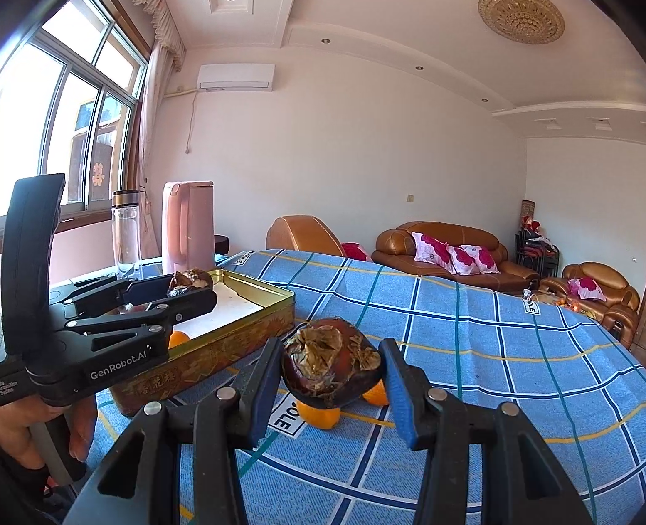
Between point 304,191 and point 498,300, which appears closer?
point 498,300

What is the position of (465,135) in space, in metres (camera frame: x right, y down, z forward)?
(1.981, -1.822, 2.864)

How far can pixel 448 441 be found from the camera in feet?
0.158

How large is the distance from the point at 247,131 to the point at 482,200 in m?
3.222

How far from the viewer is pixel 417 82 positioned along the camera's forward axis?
2.534 metres

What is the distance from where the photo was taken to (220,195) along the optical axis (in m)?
2.406

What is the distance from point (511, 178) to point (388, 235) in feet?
8.857

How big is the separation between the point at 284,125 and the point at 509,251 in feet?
12.491

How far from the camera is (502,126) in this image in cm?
296.0

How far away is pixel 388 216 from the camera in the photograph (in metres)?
2.874

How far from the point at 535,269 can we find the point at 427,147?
229.8 cm

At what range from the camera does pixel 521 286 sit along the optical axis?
235.6 centimetres

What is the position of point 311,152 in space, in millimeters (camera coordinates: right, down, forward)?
(-120, -1161, 2514)

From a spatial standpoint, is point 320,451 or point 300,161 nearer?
point 320,451

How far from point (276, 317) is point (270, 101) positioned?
104.79 inches

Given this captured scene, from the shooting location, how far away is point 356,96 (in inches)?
96.29

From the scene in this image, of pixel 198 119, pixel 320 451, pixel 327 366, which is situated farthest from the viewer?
pixel 198 119

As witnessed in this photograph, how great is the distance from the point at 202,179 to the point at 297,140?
3.476 feet

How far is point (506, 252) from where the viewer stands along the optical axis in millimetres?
2965

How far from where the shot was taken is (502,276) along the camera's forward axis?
2417 millimetres

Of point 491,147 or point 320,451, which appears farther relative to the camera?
point 491,147

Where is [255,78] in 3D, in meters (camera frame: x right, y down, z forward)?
(-0.681, -1.864, 2.016)

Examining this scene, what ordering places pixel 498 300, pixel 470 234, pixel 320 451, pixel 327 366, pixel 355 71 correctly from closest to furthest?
pixel 327 366 → pixel 320 451 → pixel 498 300 → pixel 355 71 → pixel 470 234
